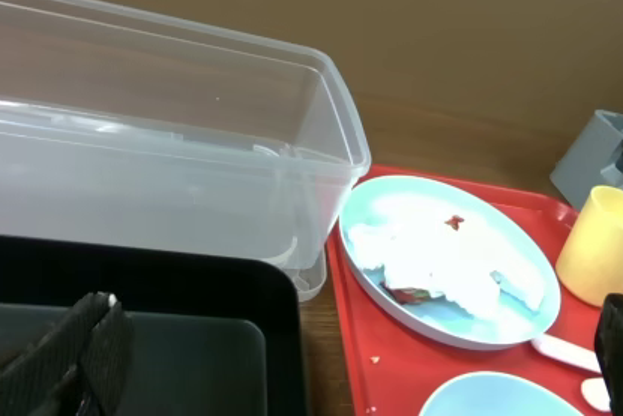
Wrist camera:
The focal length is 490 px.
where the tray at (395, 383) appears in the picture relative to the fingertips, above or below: below
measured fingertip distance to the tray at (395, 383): 22.4 centimetres
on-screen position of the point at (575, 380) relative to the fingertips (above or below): below
